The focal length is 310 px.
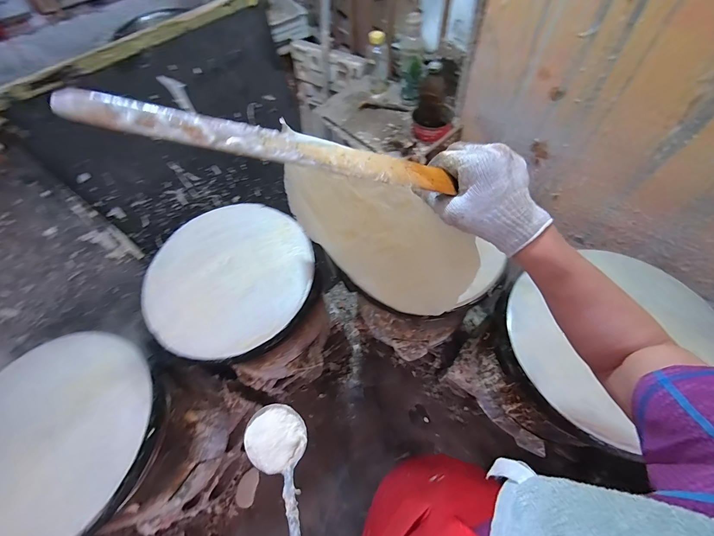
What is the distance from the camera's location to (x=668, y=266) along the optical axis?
2.447 ft

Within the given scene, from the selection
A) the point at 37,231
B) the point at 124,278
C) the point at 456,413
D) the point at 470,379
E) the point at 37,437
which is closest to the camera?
the point at 37,437

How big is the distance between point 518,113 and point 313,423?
1.422 metres

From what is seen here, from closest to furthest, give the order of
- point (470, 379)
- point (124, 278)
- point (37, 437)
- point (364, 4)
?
point (37, 437)
point (124, 278)
point (470, 379)
point (364, 4)

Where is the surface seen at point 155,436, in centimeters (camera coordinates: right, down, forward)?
(-39.3, 32.8, 59.7)

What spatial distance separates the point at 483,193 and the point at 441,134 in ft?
2.302

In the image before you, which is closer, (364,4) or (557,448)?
(557,448)

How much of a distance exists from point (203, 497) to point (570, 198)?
153.3 cm

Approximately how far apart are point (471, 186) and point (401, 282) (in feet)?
0.887

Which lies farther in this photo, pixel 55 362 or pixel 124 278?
pixel 124 278

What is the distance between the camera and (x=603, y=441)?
508mm

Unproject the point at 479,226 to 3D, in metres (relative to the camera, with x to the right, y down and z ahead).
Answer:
(0.128, -0.043, 0.320)

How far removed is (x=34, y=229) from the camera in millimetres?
644

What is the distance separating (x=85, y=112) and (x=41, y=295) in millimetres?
774

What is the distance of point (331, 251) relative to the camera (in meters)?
0.680

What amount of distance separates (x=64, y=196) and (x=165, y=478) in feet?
2.115

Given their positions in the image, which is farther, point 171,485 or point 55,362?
point 171,485

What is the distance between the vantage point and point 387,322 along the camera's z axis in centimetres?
82.5

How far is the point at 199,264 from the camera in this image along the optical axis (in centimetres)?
72.9

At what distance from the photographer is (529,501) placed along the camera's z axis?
238 millimetres

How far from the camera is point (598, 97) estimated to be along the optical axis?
0.668m

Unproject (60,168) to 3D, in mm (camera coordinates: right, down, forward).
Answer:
(-630, -210, 650)

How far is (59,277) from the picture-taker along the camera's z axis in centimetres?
71.8
